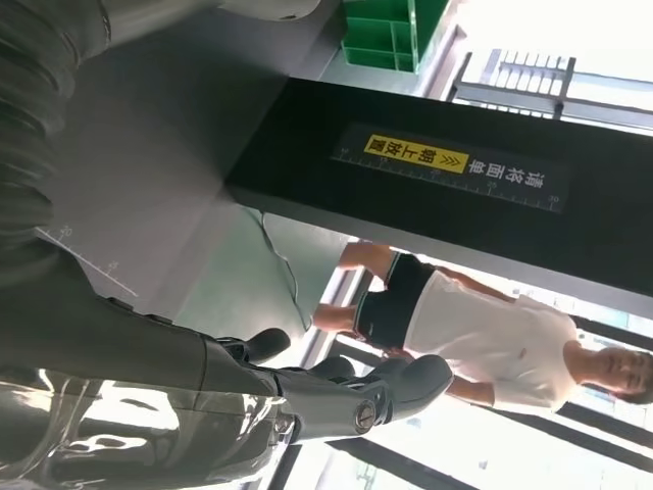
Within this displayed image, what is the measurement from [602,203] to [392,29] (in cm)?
33.9

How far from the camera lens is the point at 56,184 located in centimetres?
26.4

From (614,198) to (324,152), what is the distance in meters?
0.234

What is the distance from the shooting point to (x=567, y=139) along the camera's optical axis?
34.3 cm

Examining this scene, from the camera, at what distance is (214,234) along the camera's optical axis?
416mm

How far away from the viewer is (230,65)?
1.222 ft

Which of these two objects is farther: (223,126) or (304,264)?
(304,264)

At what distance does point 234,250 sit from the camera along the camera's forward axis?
0.500 m

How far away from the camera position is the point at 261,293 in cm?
58.3

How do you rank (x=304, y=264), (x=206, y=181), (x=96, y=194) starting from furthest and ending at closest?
(x=304, y=264), (x=206, y=181), (x=96, y=194)

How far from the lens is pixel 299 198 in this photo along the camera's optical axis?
0.380m

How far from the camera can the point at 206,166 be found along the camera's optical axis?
38.0cm

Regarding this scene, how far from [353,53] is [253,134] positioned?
9.62 inches

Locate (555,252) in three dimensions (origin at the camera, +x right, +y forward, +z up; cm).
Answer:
(16.3, 30.4, -0.5)

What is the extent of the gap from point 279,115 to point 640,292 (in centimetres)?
33.4

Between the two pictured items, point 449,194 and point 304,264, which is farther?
point 304,264

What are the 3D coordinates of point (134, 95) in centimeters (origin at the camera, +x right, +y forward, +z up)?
(-12.7, 29.6, 9.9)

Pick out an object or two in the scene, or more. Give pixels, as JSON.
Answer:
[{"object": "person", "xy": [487, 342]}]
